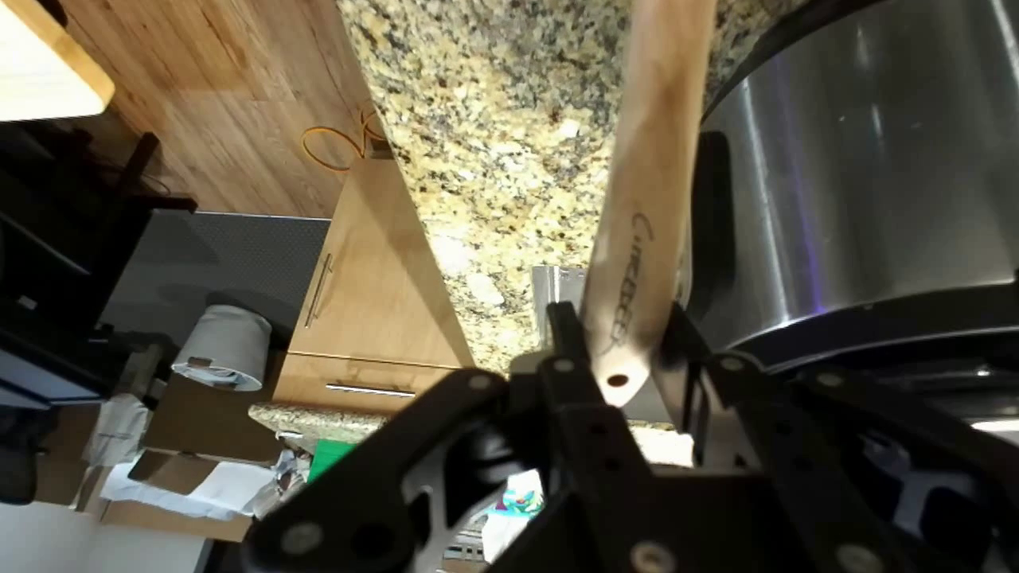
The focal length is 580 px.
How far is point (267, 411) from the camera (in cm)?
130.4
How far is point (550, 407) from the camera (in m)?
0.109
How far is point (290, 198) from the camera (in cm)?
211.7
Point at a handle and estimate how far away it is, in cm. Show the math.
Location: (631, 285)
Edges: (606, 193), (689, 207)
Apparent size = √((689 − 606)² + (207 − 193)²) = 84 px
True size ≈ 2.1 cm
Depth = focal length × true size ÷ apparent size = 580 × 2.1 ÷ 84 = 14.5 cm
